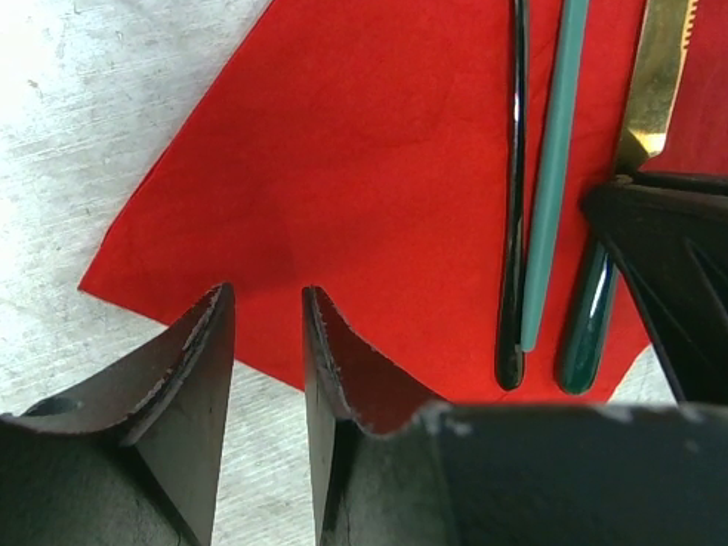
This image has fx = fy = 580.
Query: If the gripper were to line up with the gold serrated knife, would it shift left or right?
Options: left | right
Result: right
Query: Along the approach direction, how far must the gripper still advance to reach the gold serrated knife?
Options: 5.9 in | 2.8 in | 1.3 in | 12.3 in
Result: 2.8 in
